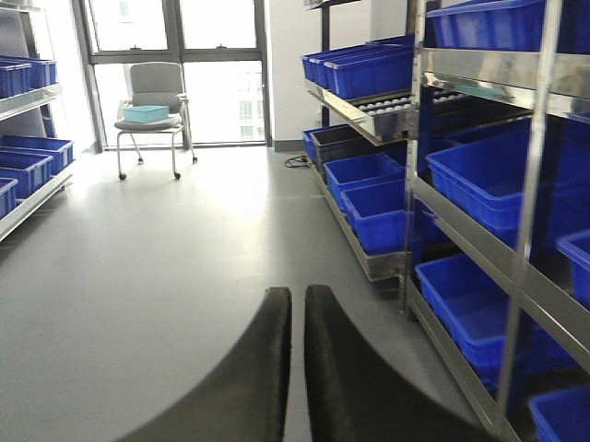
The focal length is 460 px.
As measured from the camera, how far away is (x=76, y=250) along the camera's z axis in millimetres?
2473

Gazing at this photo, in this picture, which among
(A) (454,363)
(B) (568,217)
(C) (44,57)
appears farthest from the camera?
(C) (44,57)

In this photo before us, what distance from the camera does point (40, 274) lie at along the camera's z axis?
7.293 ft

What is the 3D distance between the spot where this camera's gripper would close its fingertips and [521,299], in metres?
0.888

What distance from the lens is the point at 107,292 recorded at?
2050mm

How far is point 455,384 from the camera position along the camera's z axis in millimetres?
1377

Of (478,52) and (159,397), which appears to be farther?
(159,397)

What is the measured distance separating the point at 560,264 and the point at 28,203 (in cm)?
268.2

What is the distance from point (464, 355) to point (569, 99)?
29.38 inches

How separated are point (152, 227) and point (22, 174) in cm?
76.5

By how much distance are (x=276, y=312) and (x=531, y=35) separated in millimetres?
1006

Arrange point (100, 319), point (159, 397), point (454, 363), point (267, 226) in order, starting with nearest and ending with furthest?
point (454, 363) < point (159, 397) < point (100, 319) < point (267, 226)

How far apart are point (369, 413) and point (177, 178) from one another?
3.758 metres

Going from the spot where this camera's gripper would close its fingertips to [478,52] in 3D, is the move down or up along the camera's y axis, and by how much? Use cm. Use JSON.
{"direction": "up", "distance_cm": 38.9}

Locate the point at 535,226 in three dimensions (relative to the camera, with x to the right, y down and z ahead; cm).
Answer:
(42.7, 3.8, 81.2)

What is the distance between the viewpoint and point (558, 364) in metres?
1.006

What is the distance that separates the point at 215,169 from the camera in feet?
12.773

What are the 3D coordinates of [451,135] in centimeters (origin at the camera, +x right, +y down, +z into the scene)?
(54.3, -23.9, 157.6)

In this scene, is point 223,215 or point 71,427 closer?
point 71,427

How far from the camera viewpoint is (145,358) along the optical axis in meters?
1.614

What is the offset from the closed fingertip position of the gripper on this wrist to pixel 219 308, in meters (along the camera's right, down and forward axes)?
(-0.307, 0.399, 1.775)

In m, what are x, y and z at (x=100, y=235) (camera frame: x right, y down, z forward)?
(-1.120, 0.176, 2.653)

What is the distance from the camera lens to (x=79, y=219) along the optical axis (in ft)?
9.494

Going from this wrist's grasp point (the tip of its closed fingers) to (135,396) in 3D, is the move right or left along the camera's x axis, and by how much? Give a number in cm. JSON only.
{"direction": "left", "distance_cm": 49.4}

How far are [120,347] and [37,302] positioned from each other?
57.1cm

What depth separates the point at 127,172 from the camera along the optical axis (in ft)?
12.746

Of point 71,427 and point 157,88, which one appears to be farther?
point 157,88
